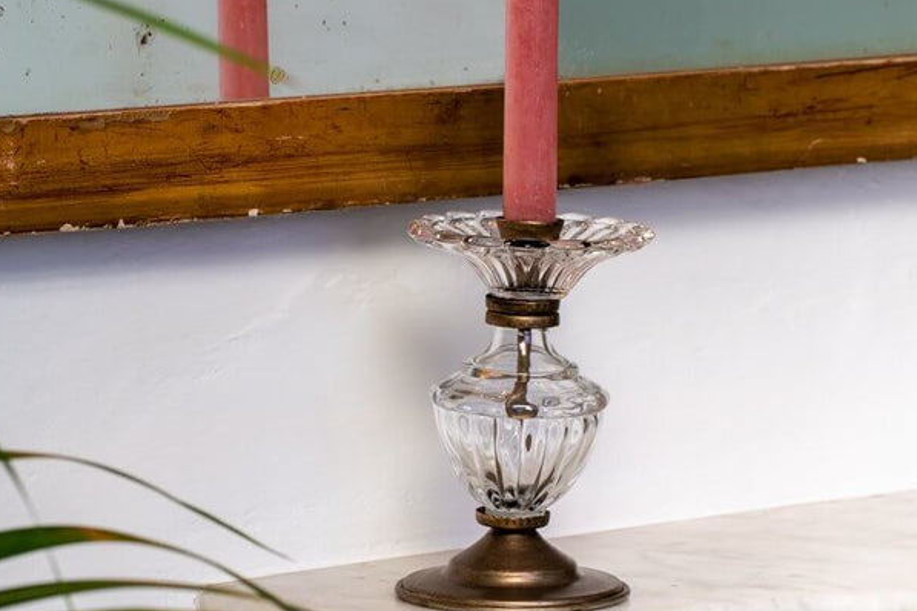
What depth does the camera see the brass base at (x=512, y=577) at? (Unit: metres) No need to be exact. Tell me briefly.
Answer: From where the picture was taken, the brass base at (x=512, y=577) is about 1.2 m away.
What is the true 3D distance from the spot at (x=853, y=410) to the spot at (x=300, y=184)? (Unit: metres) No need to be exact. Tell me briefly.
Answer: The spot at (x=300, y=184) lies at a distance from the spot at (x=853, y=410) of about 0.3 m.
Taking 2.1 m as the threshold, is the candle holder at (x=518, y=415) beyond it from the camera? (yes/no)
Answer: no
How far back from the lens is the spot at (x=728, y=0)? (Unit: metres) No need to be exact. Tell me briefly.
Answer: In this image, the depth of the spot at (x=728, y=0) is roughly 1.3 m.
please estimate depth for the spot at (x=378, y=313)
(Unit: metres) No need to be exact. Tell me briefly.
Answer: The spot at (x=378, y=313) lies at roughly 1.3 m from the camera.
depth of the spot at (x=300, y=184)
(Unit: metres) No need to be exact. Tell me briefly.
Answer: The spot at (x=300, y=184) is at a depth of 1.2 m.
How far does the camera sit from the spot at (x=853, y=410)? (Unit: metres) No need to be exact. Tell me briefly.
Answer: In camera coordinates, the spot at (x=853, y=410) has a depth of 1.4 m.
